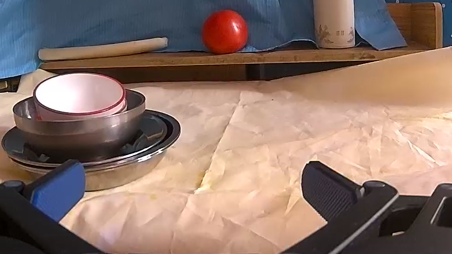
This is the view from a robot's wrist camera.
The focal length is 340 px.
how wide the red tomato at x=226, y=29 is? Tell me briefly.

The red tomato at x=226, y=29 has a width of 6.9 centimetres.

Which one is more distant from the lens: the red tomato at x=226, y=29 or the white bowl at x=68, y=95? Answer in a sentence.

Measured from the camera, the farther of the red tomato at x=226, y=29 and the white bowl at x=68, y=95 is the red tomato.

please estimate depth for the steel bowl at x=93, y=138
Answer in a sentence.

Seen from the camera, the steel bowl at x=93, y=138 lies at a depth of 26.2 centimetres.

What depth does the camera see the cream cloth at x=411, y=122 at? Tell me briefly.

The depth of the cream cloth at x=411, y=122 is 32.5 centimetres.

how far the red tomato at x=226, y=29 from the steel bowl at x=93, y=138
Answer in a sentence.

The straight-line distance between the red tomato at x=226, y=29 and the steel bowl at x=93, y=138 is 29.7 centimetres.

